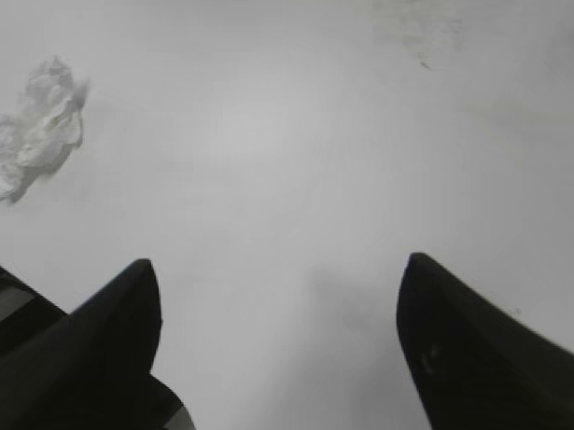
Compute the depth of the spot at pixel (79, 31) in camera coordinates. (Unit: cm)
About 31.7 centimetres from the camera.
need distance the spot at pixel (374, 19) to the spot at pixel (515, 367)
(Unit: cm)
They're about 27.3 centimetres apart.
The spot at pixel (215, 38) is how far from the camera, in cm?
It's about 30.8 centimetres away.
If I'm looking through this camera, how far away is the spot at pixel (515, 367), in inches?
Its depth is about 2.8 inches.
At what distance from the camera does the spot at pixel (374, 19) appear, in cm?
Its depth is about 29.8 centimetres.
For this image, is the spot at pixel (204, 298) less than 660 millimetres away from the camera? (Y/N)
Y
